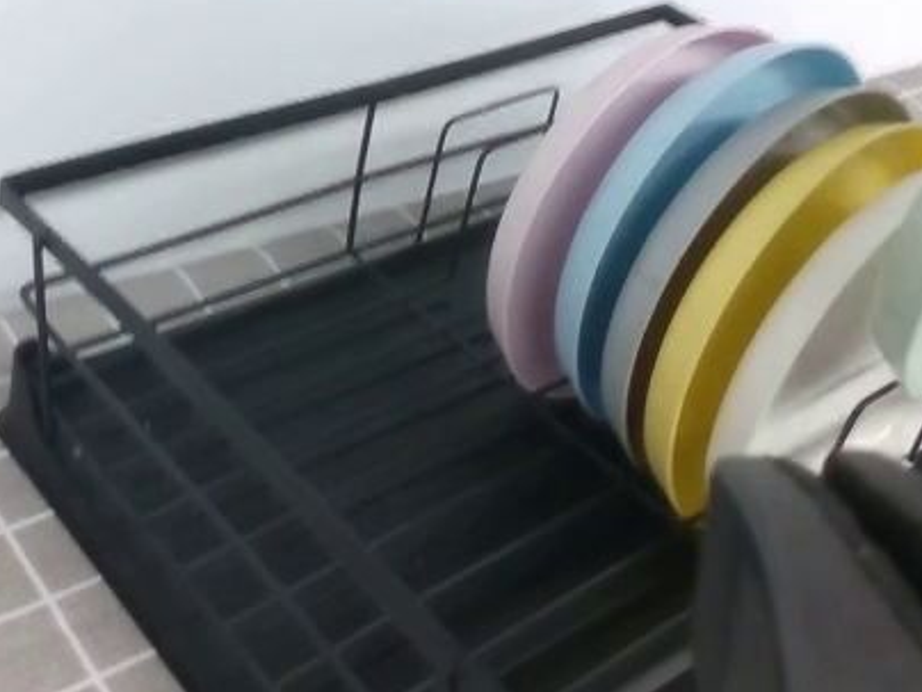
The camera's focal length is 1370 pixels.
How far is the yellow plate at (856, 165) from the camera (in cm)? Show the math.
True span: about 15.4 cm
Edge pixels: (650, 462), (877, 126)
Span in pixels = sqrt((877 - 650)^2 + (462 - 126)^2) = 405 px
Depth = focal length * true span / span in pixels = 1370 * 15.4 / 405 = 52.1 cm
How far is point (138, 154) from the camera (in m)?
0.564
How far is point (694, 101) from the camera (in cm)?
55.0
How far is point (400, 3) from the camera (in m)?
0.671
